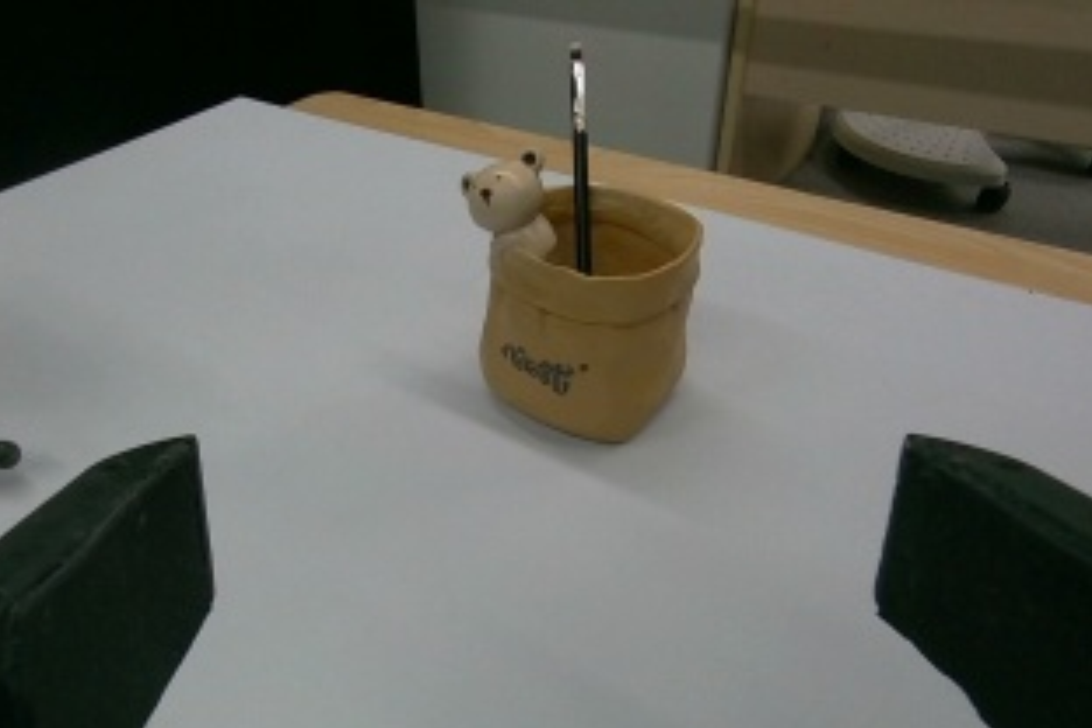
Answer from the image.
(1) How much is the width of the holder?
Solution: 7.3 centimetres.
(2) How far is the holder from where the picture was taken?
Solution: 26.5 centimetres.
